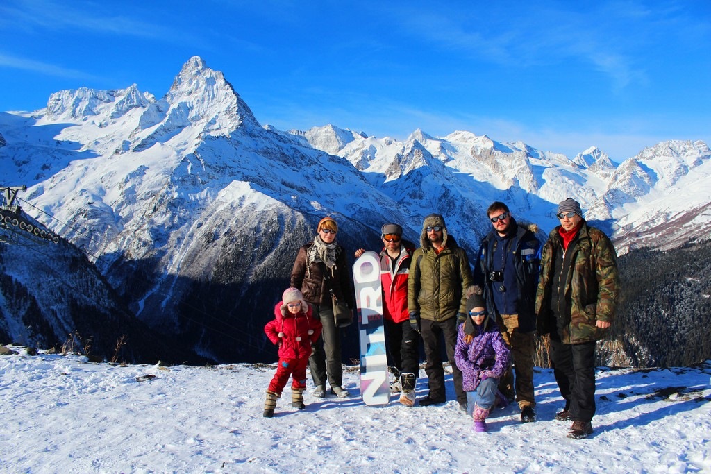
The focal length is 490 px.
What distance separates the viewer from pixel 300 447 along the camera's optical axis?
632 centimetres

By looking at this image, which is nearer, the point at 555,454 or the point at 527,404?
the point at 555,454

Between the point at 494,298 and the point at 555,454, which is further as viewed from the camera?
the point at 494,298

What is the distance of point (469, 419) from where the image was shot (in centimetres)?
728

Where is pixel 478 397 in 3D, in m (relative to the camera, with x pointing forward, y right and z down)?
(6.96, 1.74, 2.27)

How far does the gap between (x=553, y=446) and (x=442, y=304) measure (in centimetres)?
247

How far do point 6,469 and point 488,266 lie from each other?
6.82 meters

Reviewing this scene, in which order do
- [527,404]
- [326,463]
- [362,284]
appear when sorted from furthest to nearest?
1. [362,284]
2. [527,404]
3. [326,463]

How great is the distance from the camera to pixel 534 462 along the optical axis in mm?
5652

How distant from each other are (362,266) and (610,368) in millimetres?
6319

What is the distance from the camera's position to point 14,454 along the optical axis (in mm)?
6297

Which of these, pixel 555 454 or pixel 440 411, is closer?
pixel 555 454

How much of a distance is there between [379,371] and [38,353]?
8.64m

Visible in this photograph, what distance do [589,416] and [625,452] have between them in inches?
25.5

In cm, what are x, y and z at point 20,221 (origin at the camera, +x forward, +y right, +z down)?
(2927, -1997, -95)

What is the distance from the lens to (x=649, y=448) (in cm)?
591

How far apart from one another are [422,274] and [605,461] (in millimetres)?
3496

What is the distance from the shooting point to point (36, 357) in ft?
36.8

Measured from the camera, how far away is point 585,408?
6.48 m

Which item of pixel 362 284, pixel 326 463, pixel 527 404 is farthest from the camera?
pixel 362 284

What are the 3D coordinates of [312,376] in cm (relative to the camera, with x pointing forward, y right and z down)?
(903, -79, 257)

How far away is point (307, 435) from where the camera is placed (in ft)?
22.1

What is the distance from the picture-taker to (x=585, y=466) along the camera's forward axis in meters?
5.50
